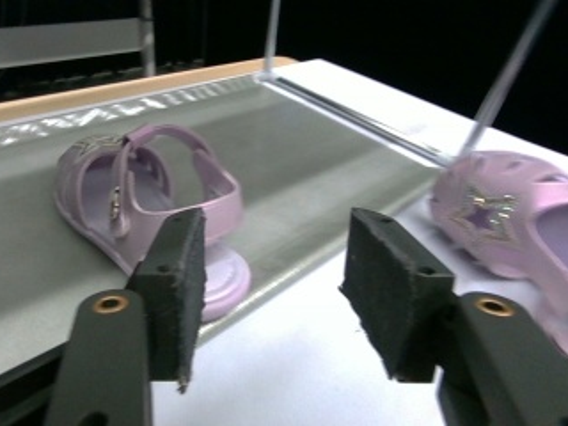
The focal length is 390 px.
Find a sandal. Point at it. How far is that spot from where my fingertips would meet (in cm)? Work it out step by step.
Where the fingertips would meet: at (276, 238), depth ~ 11.4 cm
Sandal: at (114, 187), depth ~ 19.0 cm
Ahead = object depth - fingertip depth = 19.0 - 11.4 = 7.6 cm
Right of the fingertips ~ -7.3 cm
Down from the fingertips ~ -2.0 cm
Total distance = sqrt(ahead**2 + right**2 + down**2) = sqrt(7.6**2 + (-7.3)**2 + (-2.0)**2) = 10.7 cm
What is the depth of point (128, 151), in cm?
19.6
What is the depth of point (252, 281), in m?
0.222
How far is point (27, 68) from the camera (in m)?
1.737
